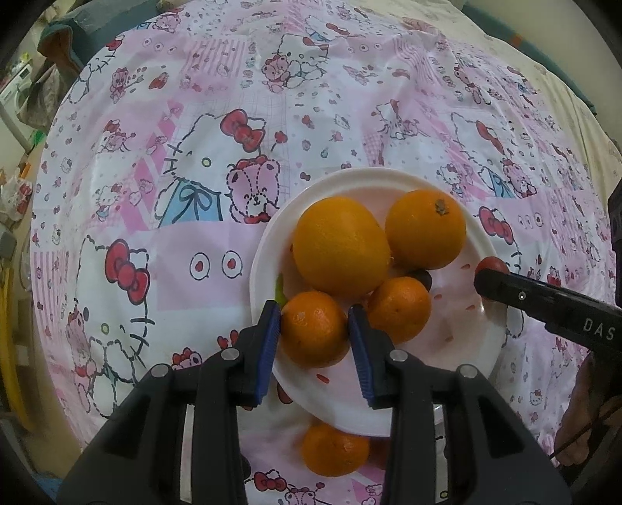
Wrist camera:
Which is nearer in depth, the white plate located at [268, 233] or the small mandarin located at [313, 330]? The closer one is the small mandarin.
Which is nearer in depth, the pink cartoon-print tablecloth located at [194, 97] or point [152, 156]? The closer one is point [152, 156].
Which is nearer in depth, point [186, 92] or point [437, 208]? The closer one is point [437, 208].
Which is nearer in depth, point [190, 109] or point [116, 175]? The closer one is point [116, 175].
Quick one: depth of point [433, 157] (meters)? About 0.215 m.
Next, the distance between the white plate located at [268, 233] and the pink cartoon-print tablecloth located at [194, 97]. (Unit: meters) About 0.205 m apart.
